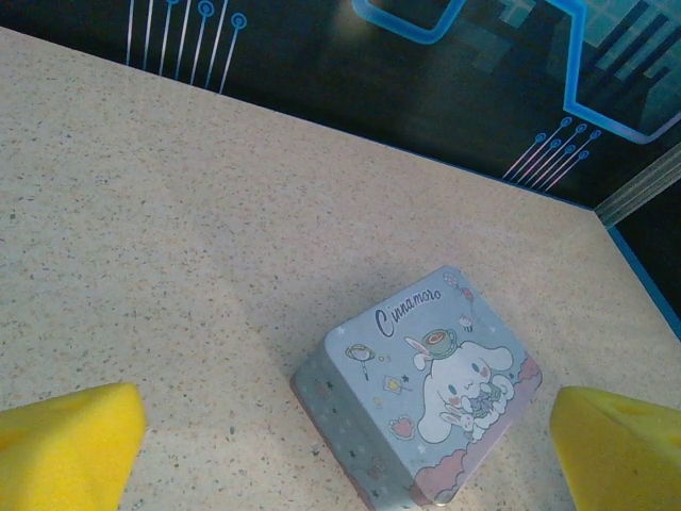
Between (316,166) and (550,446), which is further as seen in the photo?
(316,166)

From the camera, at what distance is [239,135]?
490 millimetres

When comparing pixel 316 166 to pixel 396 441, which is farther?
pixel 316 166

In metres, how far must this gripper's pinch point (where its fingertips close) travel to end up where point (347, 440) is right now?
0.220

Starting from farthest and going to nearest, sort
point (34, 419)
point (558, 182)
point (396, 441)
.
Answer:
point (558, 182) → point (396, 441) → point (34, 419)

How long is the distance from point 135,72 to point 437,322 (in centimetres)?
43.6

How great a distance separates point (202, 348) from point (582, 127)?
68.5 centimetres

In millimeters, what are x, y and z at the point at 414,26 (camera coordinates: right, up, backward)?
(92, 284, -511)

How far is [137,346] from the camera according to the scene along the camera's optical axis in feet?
0.979

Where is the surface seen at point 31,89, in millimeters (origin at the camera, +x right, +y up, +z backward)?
(-299, 159, -396)

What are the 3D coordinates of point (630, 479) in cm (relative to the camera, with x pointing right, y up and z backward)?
(4.9, -3.8, -6.9)

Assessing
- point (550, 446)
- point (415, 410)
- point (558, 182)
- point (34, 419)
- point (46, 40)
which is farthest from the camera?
point (558, 182)

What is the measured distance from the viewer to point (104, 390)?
0.084 metres

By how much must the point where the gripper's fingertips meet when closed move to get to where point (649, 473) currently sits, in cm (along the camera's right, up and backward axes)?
(4.8, 0.0, 2.8)

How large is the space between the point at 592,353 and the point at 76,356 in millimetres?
569

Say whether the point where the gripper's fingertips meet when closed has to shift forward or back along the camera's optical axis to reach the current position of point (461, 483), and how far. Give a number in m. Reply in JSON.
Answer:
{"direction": "forward", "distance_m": 0.167}

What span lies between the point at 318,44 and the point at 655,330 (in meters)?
0.657

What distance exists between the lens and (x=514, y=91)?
0.605m

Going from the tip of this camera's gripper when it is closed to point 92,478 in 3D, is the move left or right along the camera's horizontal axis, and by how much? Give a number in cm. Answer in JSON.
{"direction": "left", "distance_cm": 4.8}

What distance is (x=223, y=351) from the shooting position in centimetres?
32.4

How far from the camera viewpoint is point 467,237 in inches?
22.32

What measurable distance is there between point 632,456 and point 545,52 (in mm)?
629

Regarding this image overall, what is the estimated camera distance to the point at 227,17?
473 millimetres

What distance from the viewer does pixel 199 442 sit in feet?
0.916

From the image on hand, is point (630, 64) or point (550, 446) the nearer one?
point (550, 446)

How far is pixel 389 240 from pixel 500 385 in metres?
0.219

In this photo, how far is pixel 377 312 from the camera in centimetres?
31.5
